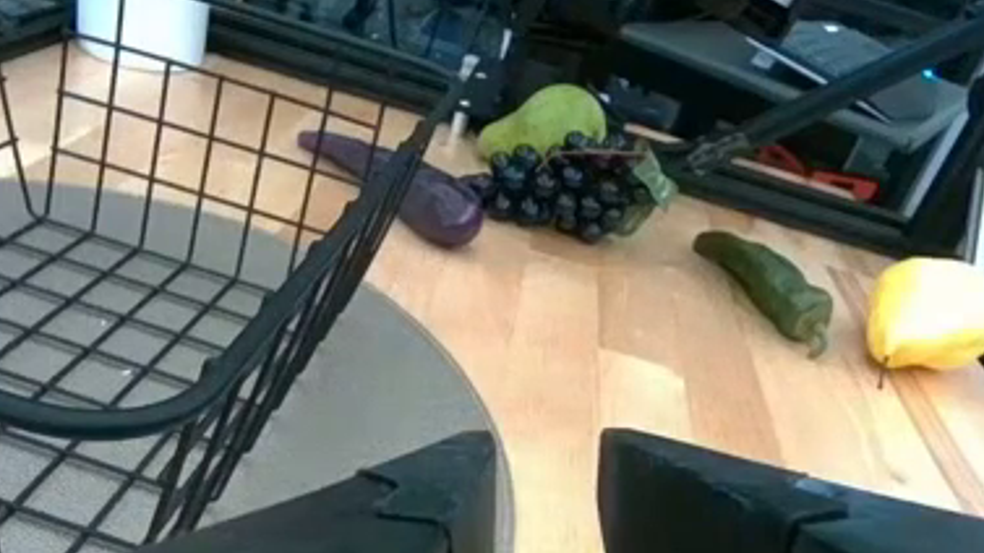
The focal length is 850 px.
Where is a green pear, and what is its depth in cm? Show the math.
Pixel: (557, 113)
Edge pixels: (478, 137), (599, 104)
Apparent size = sqrt((599 - 478)**2 + (137 - 104)**2) = 125 px
Actual size ~ 9.9 cm
Distance = focal length * actual size / apparent size = 850 * 9.9 / 125 = 67.3 cm
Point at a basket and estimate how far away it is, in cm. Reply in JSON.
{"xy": [1, 249], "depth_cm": 40.1}
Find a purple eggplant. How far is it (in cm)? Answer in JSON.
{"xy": [442, 209], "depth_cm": 53.5}
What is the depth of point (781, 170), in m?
0.839
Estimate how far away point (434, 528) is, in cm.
6.2
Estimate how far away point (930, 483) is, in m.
0.466
